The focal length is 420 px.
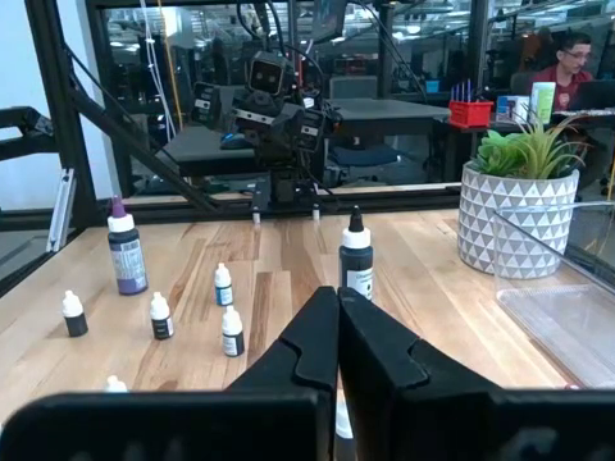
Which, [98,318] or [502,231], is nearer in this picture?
[98,318]

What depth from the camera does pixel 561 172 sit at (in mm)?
493

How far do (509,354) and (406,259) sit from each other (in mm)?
208

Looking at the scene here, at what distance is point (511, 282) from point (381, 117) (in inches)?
42.31

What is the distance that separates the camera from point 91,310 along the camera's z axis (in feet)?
1.495

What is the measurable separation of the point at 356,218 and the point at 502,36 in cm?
356.7

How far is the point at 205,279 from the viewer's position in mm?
520

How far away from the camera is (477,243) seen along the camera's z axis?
1.729 feet

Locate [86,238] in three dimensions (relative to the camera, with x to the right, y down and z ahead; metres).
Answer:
(-0.363, 0.014, 0.668)

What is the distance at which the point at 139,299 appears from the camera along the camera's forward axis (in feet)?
1.574

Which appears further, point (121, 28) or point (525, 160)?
point (121, 28)

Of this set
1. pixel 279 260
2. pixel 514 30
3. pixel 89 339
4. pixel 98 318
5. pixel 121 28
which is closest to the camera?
pixel 89 339

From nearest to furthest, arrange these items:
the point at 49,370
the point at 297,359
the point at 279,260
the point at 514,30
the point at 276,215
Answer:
the point at 297,359, the point at 49,370, the point at 279,260, the point at 276,215, the point at 514,30

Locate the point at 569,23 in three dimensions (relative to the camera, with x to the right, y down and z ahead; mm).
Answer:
(1977, -1564, 3173)

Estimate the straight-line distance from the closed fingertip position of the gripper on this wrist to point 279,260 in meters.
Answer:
0.462

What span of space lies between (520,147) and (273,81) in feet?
1.073

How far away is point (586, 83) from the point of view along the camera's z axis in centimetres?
277.8

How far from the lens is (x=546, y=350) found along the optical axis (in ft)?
1.245

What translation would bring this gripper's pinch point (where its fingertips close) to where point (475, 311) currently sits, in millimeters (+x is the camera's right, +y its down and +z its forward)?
(170, 67, 333)

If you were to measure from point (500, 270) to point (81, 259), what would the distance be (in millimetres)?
569

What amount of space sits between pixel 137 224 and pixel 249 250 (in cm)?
27.1

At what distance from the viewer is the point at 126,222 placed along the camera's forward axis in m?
0.475

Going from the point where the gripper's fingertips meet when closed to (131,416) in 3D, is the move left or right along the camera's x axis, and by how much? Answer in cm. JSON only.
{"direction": "left", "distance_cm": 2.2}

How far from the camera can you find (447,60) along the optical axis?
3.229m

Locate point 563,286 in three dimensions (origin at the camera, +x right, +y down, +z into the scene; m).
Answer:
(0.296, 0.065, 0.487)

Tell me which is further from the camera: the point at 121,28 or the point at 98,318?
the point at 121,28

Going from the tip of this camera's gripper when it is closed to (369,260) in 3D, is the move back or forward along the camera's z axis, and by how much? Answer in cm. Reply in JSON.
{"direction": "forward", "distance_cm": 31.4}
